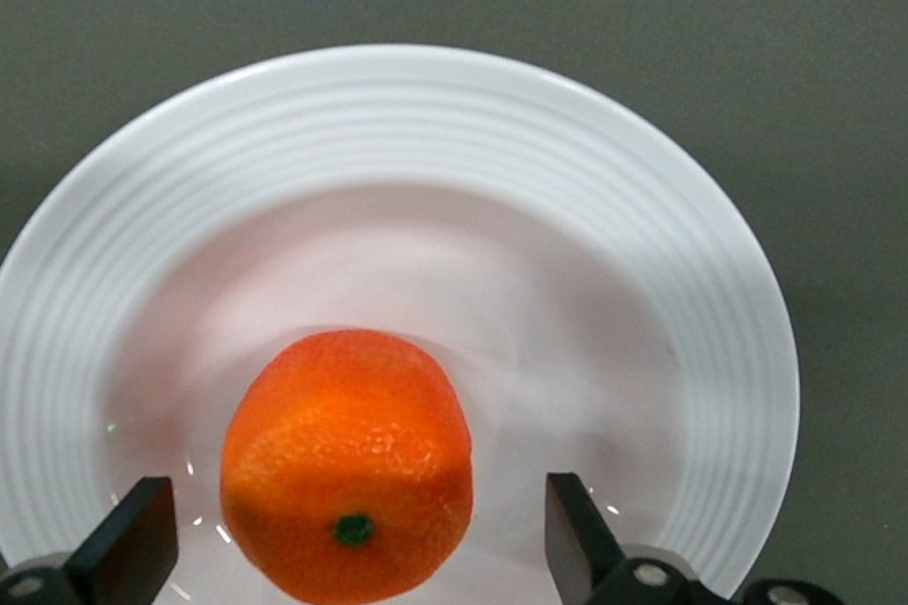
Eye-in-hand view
> Which way in the onboard image, up or down, gets the tool pointing at the orange?
A: down
B: up
B
> Would the gripper have to move left or right to meet the plate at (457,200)?
A: right
B: left
A
> Teleop question: on the wrist feed, do I drive up or down to aim at the plate?
A: up
B: down
A
